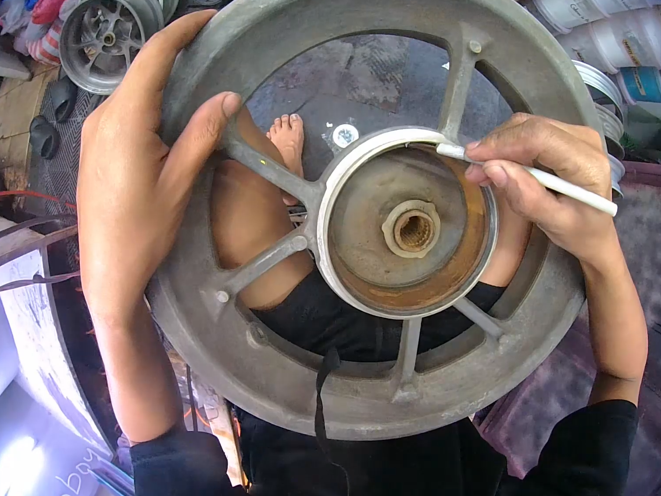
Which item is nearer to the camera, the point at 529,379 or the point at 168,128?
the point at 168,128

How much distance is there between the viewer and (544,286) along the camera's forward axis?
208 millimetres

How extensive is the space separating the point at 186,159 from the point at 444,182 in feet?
0.664

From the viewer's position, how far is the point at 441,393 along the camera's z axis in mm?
229

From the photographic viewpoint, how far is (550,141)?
0.087m

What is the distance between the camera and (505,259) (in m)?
0.267

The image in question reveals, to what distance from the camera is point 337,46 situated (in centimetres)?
59.7

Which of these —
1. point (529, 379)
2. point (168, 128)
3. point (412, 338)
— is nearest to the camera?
point (168, 128)

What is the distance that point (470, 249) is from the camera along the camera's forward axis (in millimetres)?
233

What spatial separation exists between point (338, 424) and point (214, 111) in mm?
253

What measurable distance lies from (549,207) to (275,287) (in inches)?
9.90

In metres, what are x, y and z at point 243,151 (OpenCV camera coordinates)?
(-0.058, -0.064, 0.165)

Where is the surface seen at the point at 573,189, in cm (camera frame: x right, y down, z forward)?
(12.7, -3.1, 9.5)

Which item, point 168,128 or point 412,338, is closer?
point 168,128

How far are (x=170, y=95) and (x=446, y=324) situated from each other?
1.148 feet

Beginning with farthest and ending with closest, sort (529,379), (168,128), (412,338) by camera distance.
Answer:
(529,379)
(412,338)
(168,128)

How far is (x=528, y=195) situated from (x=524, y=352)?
0.621ft

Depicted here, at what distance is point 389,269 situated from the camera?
24.8 centimetres

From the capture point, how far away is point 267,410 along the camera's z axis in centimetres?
18.6

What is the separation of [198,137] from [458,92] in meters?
0.183

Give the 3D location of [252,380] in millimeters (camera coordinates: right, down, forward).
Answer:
(-63, 105, 190)

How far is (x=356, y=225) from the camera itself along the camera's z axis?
0.746ft
